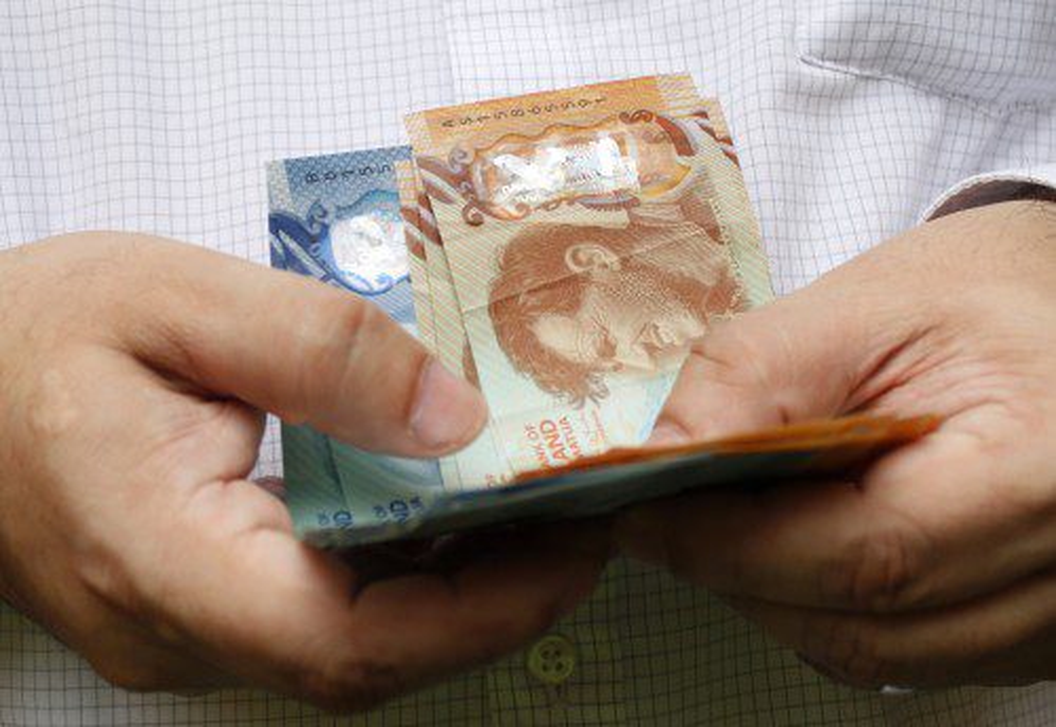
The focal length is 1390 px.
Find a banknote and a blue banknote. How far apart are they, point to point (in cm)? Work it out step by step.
Banknote: at (586, 254), depth ≈ 31.7 cm
Blue banknote: at (362, 265), depth ≈ 31.4 cm
Gap across the image ≈ 5.1 cm
Depth gap = 31.7 − 31.4 = 0.3 cm
Straight-line distance = √(gap across the image² + depth gap²) = √(5.1² + 0.3²) = 5.1 cm
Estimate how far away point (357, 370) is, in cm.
25.0
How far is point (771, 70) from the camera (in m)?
0.34
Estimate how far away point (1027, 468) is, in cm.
25.8
